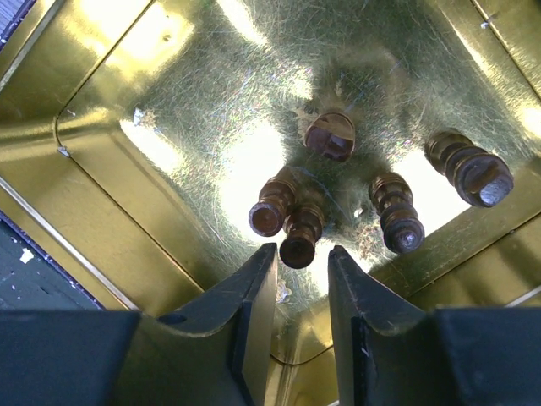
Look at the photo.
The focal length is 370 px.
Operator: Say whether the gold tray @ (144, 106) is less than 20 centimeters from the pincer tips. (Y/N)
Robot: Y
